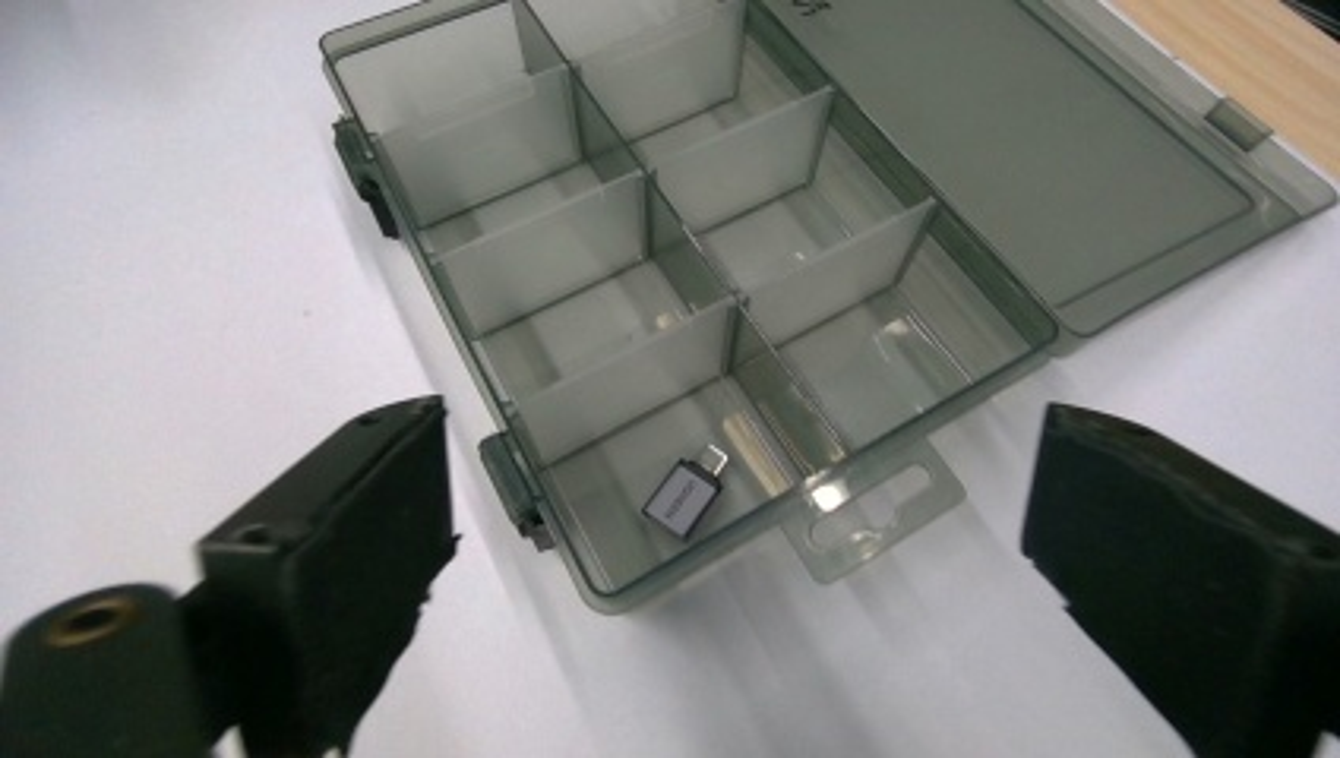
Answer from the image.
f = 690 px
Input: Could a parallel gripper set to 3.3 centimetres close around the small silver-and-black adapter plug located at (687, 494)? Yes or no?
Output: yes
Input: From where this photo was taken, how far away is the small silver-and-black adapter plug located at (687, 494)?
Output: Estimated at 0.185 metres.
